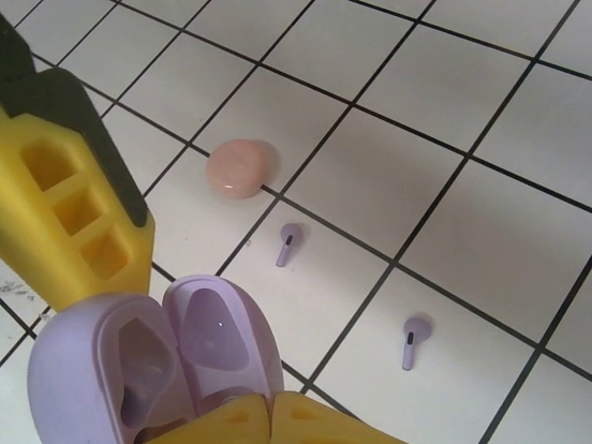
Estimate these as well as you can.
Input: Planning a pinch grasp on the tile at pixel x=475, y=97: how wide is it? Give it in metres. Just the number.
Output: 0.093
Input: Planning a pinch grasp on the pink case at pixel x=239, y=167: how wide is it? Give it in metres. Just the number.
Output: 0.049
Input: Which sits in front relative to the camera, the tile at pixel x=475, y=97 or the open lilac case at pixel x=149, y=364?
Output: open lilac case
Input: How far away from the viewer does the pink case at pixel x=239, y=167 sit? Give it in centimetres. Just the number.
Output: 32.4
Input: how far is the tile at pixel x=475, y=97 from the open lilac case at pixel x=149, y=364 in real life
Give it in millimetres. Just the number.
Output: 338
